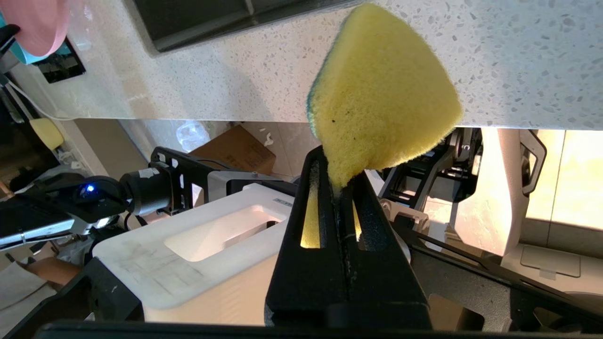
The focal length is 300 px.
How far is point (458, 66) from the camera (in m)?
0.20
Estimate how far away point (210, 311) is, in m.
0.25
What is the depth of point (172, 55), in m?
0.41
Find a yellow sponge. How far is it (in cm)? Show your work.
Pixel: (384, 106)
Edge pixels: (308, 115), (437, 60)
Apparent span = √((437 - 308)² + (115 - 60)²) = 140 px
True span ≈ 5.2 cm
Distance = focal length × true span / apparent span = 300 × 5.2 / 140 = 11.1 cm
